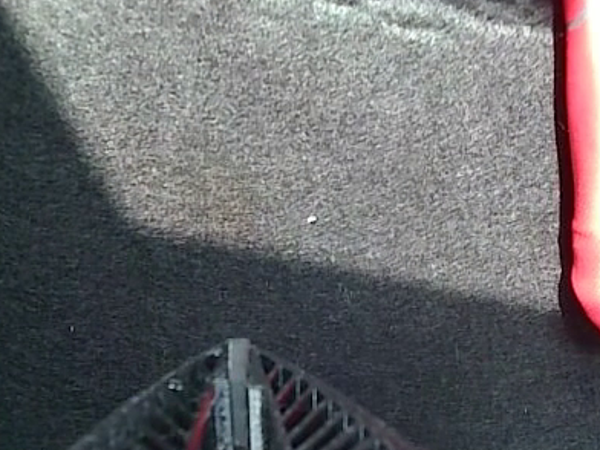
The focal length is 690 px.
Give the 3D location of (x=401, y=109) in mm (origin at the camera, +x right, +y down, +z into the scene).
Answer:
(28, -32, 194)

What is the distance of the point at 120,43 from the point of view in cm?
18.7

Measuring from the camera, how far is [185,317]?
8.45 inches

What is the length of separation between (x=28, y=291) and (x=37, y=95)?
0.195 feet

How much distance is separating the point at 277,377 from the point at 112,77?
104 mm

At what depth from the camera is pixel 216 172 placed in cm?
19.9

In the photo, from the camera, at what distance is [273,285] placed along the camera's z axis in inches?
8.31

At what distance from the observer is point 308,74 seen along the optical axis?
0.19 m

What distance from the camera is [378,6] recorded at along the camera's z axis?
185mm

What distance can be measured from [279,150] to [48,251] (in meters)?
0.07

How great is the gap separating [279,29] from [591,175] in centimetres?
9.7

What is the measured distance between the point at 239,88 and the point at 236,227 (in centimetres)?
4.0

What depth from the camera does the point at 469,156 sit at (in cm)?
19.8

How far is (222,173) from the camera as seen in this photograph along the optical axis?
0.653ft

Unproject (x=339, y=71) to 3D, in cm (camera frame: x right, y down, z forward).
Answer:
(1.1, -4.1, 19.0)

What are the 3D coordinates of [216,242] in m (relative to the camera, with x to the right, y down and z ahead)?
(-0.025, 0.005, 0.206)

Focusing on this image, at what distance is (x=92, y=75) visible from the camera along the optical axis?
19.0 centimetres

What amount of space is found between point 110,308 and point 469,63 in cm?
12.7
